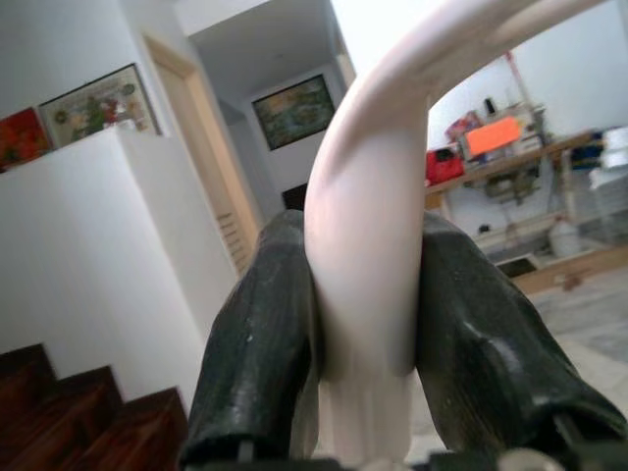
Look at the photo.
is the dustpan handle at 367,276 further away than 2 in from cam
Yep
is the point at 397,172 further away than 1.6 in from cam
Yep
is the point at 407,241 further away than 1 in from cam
Yep
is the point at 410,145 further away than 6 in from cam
Nope
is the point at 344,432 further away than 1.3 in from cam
Yep
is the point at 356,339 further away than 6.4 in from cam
Nope
